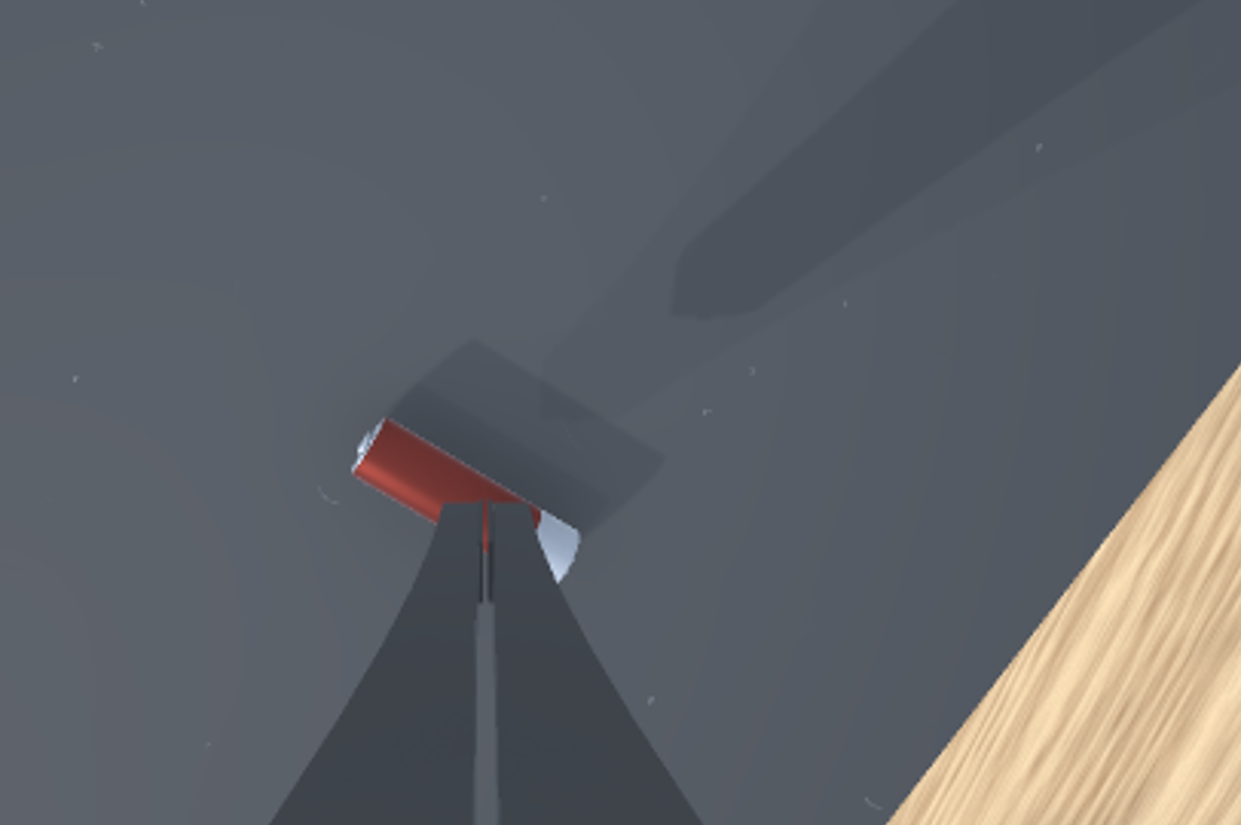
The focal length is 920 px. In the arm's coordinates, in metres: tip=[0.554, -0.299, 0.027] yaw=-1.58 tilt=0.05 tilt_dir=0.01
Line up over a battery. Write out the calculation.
Battery: pixel (444, 478)
Going straight down, the gripper lands at: (485, 492)
Gap right in the picture ~ -0.009 m
Gap up in the picture ~ 0.004 m
Picture right, in the arm's axes = (cos(yaw), sin(yaw)) = (cos(-1.58), sin(-1.58)) = (-0.009, -1.000)
Picture up, in the arm's axes = (-sin(yaw), cos(yaw)) = (1.000, -0.009)
Move = gap right * picture right + gap up * picture up = -0.009 * (-0.009, -1.000) + 0.004 * (1.000, -0.009) = (0.004, 0.009) m
Target = tip + move = (0.554, -0.299) + (0.004, 0.009) = (0.558, -0.290) m
Distance to move = sqrt(0.004**2 + 0.009**2) = 0.010 m
Lined up before the move (within 0.02 m)? 0.010 < 0.02, so yes
